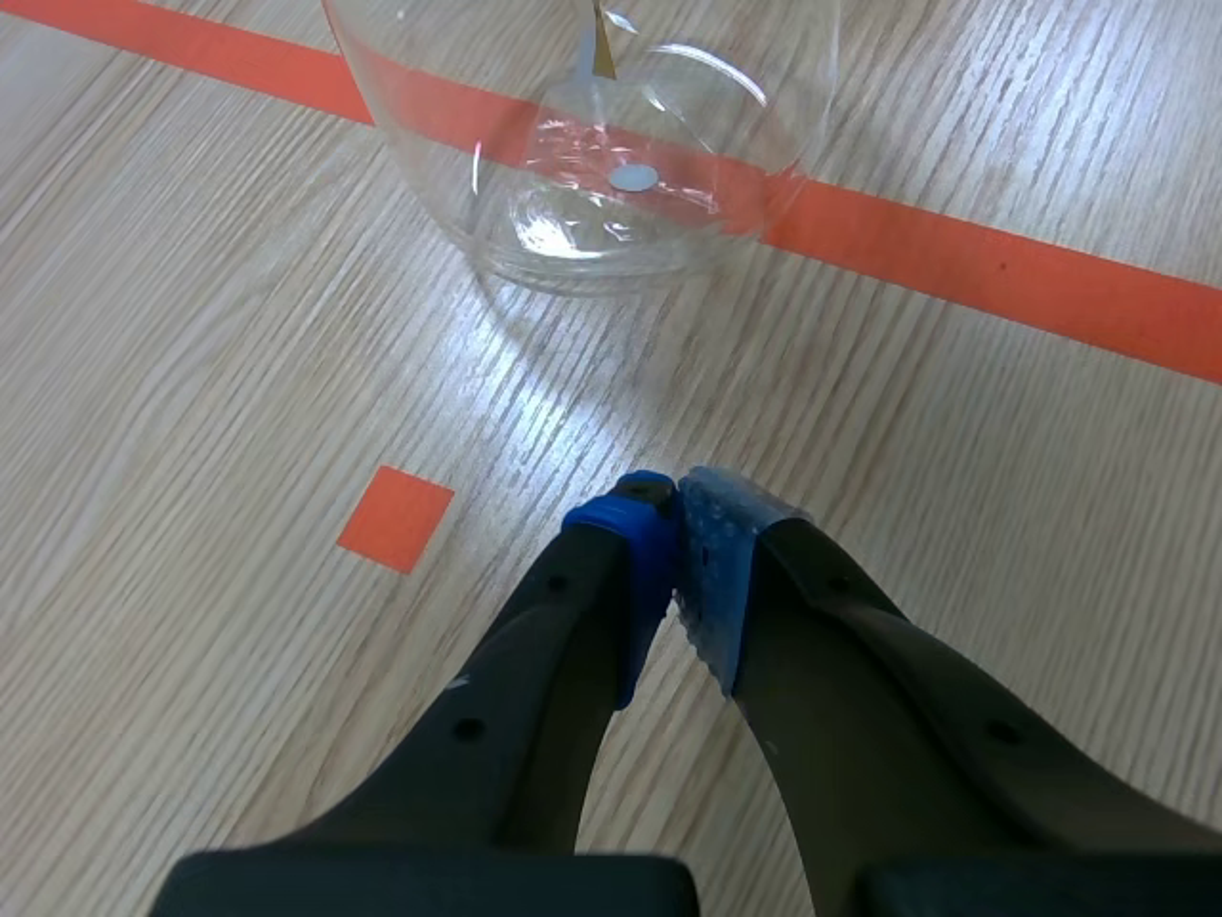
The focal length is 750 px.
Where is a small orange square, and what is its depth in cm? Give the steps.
Position in the image: (394, 516)
Opposite edges: (373, 560), (418, 478)
Size in pixels = sqrt((418 - 373)^2 + (560 - 478)^2) = 94 px
Physical size: about 2.0 cm
Depth = focal length * physical size / size in pixels = 750 * 2.0 / 94 = 16.0 cm
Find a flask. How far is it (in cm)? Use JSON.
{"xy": [590, 155], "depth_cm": 18.3}
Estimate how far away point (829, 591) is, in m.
0.087
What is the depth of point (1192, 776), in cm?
11.4
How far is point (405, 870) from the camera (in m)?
0.044
